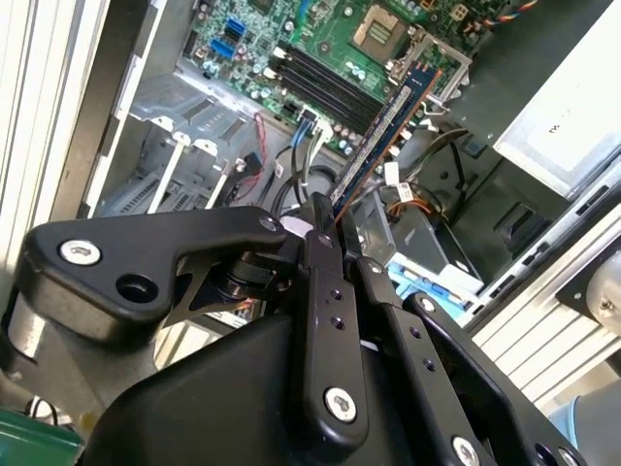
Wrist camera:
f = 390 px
Operator: What's the z-distance of point (236, 389) from the camera? Reply in plain English.
Robot: I'd estimate 2.6 inches.
Operator: Point (386, 183) or point (580, 375), which one's closer? Reply in plain English.
Robot: That would be point (386, 183).
Operator: quick check: point (363, 272) or point (109, 25) closer to cam? Reply in plain English.
Robot: Looks like point (363, 272).
Operator: What is the true 3D distance from point (236, 389) to point (109, 25)? Reply in plain English.
Robot: Roughly 9.9 inches.
Operator: Estimate the distance from the camera to point (113, 199). Reply in plain English.
Robot: Looks like 14.4 inches.
